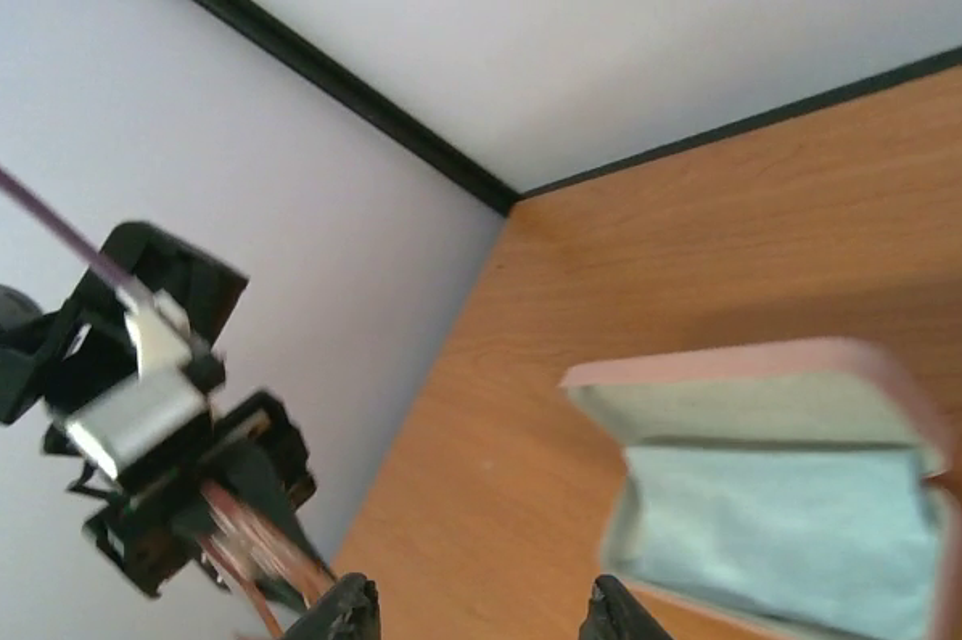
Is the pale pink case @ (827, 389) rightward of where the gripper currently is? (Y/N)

Y.

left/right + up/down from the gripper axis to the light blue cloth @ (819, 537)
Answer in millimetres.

Shift 138 mm right and 99 mm down.

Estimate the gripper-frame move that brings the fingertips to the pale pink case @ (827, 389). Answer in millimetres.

Move 117 mm right, 27 mm down and 118 mm forward.

